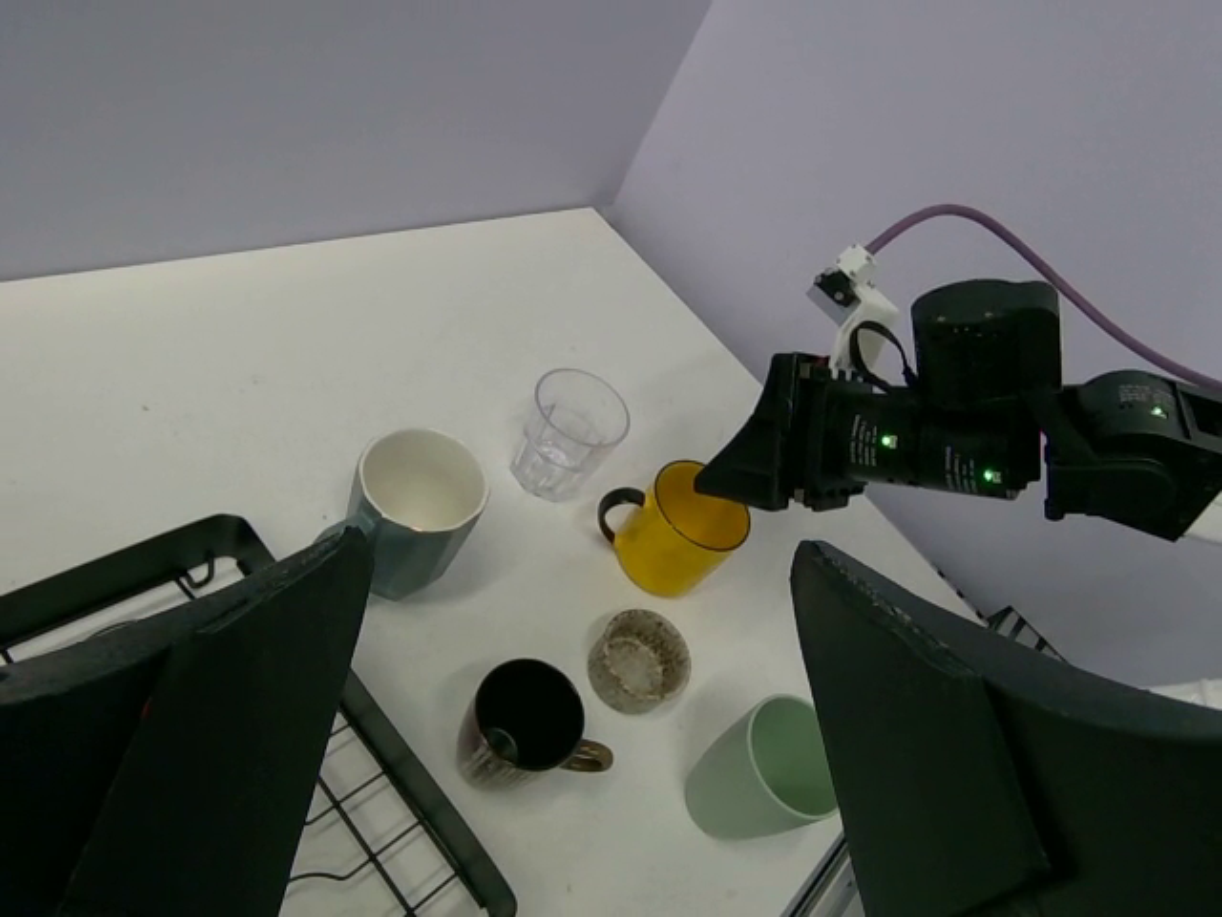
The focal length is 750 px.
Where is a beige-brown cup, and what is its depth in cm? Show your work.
Pixel: (638, 658)
Opposite edges: (603, 698), (674, 626)
Size in pixels = sqrt((674 - 603)**2 + (698 - 626)**2) = 101 px
Actual size ~ 7.8 cm
Depth = focal length * actual size / size in pixels = 750 * 7.8 / 101 = 57.9 cm
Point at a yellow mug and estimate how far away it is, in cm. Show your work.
Pixel: (673, 554)
Opposite edges: (641, 491), (712, 568)
Size in pixels = sqrt((712 - 641)**2 + (568 - 491)**2) = 105 px
Actual size ~ 8.3 cm
Depth = focal length * actual size / size in pixels = 750 * 8.3 / 105 = 59.3 cm
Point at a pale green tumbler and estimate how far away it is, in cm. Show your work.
Pixel: (760, 782)
Opposite edges: (741, 719), (770, 834)
Size in pixels = sqrt((770 - 741)**2 + (834 - 719)**2) = 119 px
Actual size ~ 7.3 cm
Depth = focal length * actual size / size in pixels = 750 * 7.3 / 119 = 46.0 cm
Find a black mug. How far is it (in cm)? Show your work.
Pixel: (524, 725)
Opposite edges: (461, 731), (582, 712)
Size in pixels = sqrt((582 - 461)**2 + (731 - 712)**2) = 122 px
Actual size ~ 7.3 cm
Depth = focal length * actual size / size in pixels = 750 * 7.3 / 122 = 44.9 cm
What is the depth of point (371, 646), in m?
0.507
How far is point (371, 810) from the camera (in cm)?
44.0
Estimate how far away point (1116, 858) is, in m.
0.058
